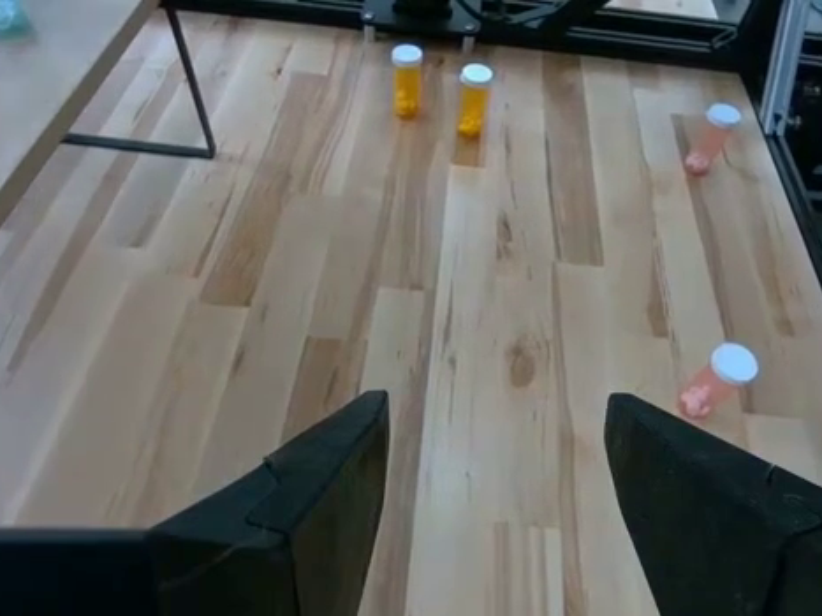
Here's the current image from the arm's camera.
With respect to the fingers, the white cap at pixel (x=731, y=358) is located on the right.
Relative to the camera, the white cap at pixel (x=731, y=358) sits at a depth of 35.1 cm.
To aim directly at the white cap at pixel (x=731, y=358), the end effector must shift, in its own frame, down.
